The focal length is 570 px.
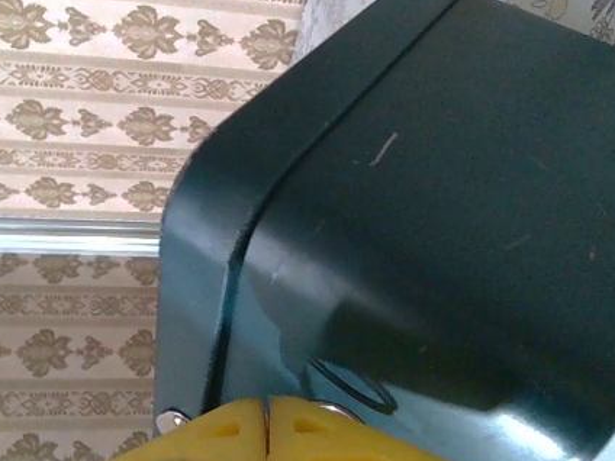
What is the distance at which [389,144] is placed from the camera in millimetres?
100

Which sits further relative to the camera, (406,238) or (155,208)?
(155,208)

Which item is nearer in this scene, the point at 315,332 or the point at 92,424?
the point at 315,332

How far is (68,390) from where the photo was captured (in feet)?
2.388

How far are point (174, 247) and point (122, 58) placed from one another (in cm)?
58.4

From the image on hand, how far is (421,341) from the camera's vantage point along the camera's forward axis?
0.268 ft

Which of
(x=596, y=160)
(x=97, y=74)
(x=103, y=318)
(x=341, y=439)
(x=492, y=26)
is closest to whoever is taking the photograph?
(x=341, y=439)

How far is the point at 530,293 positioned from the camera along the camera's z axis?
85 mm

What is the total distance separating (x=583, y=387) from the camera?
79 mm

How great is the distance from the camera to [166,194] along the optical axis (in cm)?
82.2

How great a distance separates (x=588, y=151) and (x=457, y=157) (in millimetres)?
28

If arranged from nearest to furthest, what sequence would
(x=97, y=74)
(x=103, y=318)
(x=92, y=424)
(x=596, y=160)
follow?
(x=596, y=160)
(x=97, y=74)
(x=92, y=424)
(x=103, y=318)

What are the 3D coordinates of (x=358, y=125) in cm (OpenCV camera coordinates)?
(0.9, -1.9, 10.2)

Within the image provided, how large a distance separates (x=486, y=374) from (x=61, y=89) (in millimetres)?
664

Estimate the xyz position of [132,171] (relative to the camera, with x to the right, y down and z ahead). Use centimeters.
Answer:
(-24.4, -8.2, 77.0)

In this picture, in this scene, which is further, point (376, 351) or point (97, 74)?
point (97, 74)

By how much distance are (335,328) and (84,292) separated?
2.621 feet

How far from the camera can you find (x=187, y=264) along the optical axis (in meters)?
0.095

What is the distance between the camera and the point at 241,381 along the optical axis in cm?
11.3

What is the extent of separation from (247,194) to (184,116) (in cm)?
64.0

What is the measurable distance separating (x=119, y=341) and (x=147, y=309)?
0.202 feet

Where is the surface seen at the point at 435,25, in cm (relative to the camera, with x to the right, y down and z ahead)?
(2.9, -4.7, 13.1)

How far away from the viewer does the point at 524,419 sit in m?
0.080
